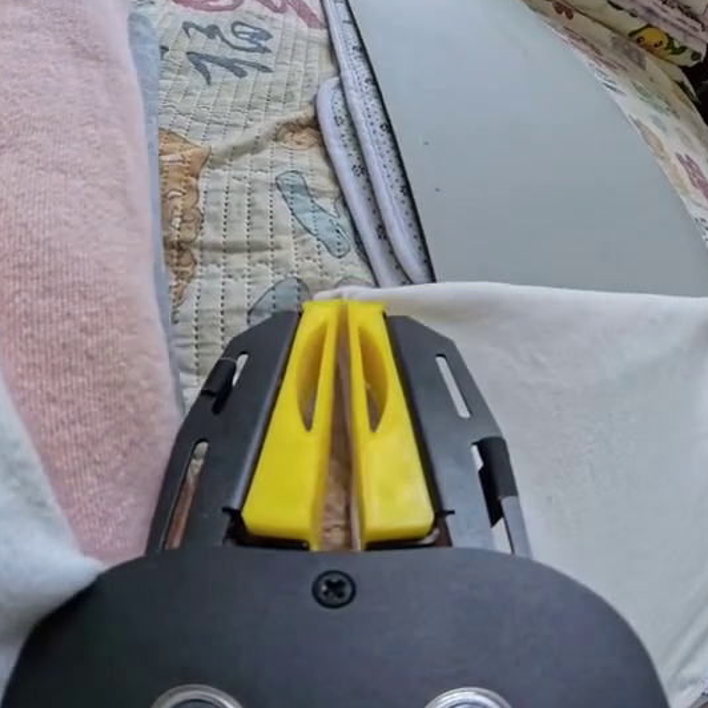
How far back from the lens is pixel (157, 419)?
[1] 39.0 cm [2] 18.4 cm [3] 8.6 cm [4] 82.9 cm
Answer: 3
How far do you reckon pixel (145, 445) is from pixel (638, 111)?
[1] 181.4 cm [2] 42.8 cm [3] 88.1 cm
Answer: 3
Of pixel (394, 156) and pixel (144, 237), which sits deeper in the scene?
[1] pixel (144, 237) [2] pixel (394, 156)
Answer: 2
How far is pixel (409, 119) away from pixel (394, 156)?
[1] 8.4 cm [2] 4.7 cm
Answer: 2
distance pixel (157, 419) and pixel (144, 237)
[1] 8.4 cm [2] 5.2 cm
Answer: 2
